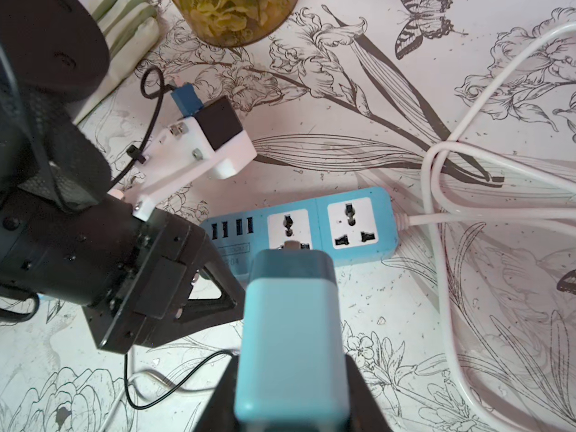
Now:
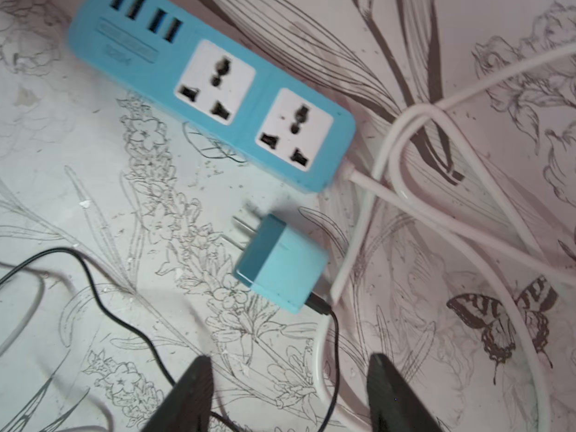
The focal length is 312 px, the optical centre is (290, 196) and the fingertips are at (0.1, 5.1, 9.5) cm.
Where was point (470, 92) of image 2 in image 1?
[469, 118]
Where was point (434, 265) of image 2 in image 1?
[522, 258]
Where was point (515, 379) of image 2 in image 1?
out of view
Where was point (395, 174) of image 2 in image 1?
[444, 200]
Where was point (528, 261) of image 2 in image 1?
out of view
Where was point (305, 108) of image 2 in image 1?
[348, 205]
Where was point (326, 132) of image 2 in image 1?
[371, 208]
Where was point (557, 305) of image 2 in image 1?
out of view
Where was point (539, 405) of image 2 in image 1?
out of view
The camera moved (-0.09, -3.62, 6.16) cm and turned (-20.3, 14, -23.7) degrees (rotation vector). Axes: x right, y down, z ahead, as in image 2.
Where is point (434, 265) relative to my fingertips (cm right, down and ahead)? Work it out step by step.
Same point in image 1: (522, 258)
Lens distortion: small
Without the rotation = (522, 258) rotated by (20.3, -14, 23.7) degrees = (399, 208)
Shift in y = 208 − 265 = -57 px
Pixels from centre = 208 − 196 = 12 px
Depth = (focal length × move down − pixels from centre × move ahead) / shift = (312 × (-3.62) − 12 × 6.16) / (-57) = (-1129.44 − 73.92) / (-57) = -1203.36 / (-57) = 21.1 cm
Right of the camera ≈ 9.8 cm
Down from the camera ≈ 4.3 cm
Offset = (right, down, depth) − fingertips = (9.8, 4.3, 21.1) − (0.1, 5.1, 9.5) = (9.7, -0.8, 11.6) cm
Between the fingers? no
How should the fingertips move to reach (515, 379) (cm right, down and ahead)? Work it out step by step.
Same point in image 1: out of view, so can't triangulate
Estimated depth ≈ 22.4 cm
Right of the camera ≈ 16.2 cm
Down from the camera ≈ 12.3 cm
Offset = (right, down, depth) − fingertips = (16.2, 12.3, 22.4) − (0.1, 5.1, 9.5) = (16.1, 7.2, 12.9) cm
Between the fingers? no
